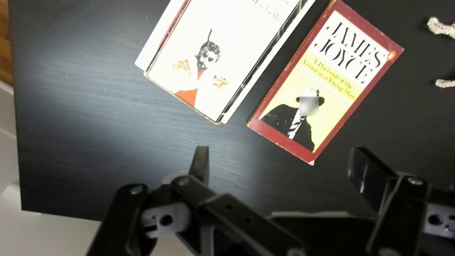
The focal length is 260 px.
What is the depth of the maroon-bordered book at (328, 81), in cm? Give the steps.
Real span: about 18.5 cm
Opposite edges: (282, 148), (369, 22)
Apparent span = sqrt((369 - 282)^2 + (148 - 22)^2) = 153 px
Depth = focal length * real span / apparent span = 260 * 18.5 / 153 = 31.4 cm
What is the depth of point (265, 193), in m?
0.390
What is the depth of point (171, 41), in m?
0.318
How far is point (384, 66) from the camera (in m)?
0.323
